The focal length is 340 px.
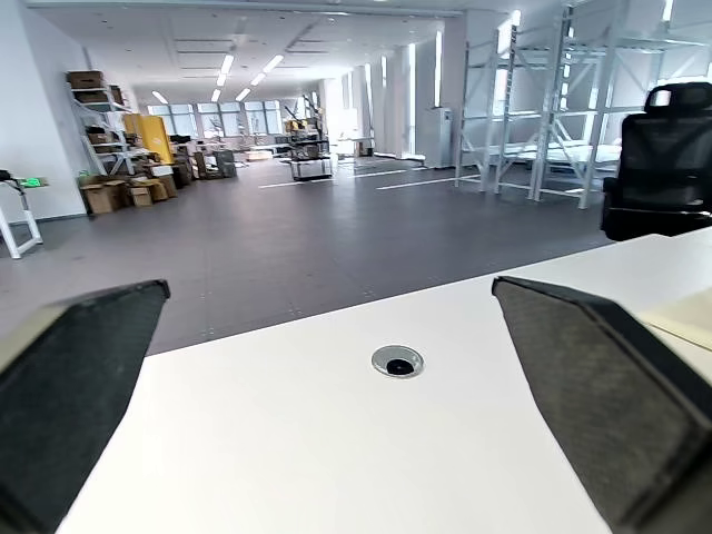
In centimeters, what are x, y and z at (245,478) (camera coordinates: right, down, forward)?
(-9.8, 17.3, 29.9)

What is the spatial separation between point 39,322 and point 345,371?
0.38 metres

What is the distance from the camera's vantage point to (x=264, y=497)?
0.28m

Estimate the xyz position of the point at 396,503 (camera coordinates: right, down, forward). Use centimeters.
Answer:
(3.2, 17.6, 26.9)

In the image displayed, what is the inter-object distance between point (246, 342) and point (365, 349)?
0.17m

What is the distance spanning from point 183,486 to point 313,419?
0.13 m

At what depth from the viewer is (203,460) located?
0.32 m

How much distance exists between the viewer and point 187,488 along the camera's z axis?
0.29 metres

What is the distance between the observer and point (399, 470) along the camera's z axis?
0.30 m

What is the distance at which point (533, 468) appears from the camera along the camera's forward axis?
0.29m

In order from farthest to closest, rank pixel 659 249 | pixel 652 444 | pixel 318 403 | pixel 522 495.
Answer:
pixel 659 249, pixel 318 403, pixel 522 495, pixel 652 444

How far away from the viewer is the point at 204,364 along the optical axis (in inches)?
17.50

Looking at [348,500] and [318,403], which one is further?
[318,403]

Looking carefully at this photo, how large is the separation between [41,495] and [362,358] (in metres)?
0.40

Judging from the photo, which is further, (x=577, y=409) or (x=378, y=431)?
(x=378, y=431)

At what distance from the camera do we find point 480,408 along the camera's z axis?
13.99 inches

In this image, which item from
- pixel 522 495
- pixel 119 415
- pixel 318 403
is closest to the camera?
pixel 119 415

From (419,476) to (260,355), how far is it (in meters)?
0.26

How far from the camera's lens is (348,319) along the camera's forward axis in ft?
1.72

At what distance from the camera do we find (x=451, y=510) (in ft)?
0.86

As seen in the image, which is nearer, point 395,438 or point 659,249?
point 395,438

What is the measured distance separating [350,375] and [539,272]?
18.20 inches

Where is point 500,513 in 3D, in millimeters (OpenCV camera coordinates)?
(110, 176, 258)
